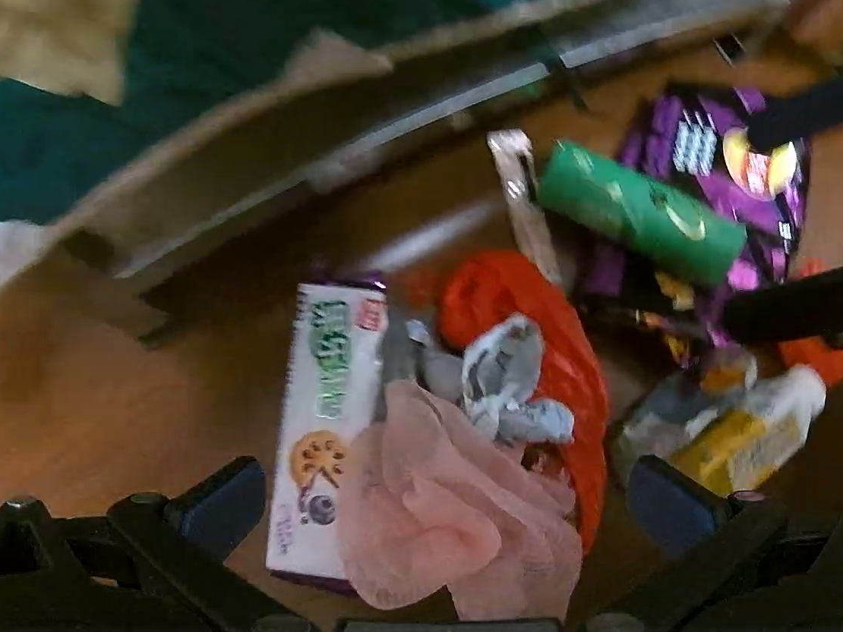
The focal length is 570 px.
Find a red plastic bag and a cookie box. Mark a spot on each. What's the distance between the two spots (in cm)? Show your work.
Red plastic bag: pixel (564, 362), depth ≈ 33.3 cm
Cookie box: pixel (322, 420), depth ≈ 30.9 cm
Difference in the image plane ≈ 14.2 cm
Depth difference = 33.3 - 30.9 = 2.4 cm
Distance = √(difference in the image plane² + depth difference²) = √(14.2² + 2.4²) = 14.4 cm
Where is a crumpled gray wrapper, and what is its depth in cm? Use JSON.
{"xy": [508, 382], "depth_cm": 26.5}
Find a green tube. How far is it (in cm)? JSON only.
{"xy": [637, 212], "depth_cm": 35.4}
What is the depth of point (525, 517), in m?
0.259
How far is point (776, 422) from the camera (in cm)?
32.3
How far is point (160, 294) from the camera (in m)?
0.332
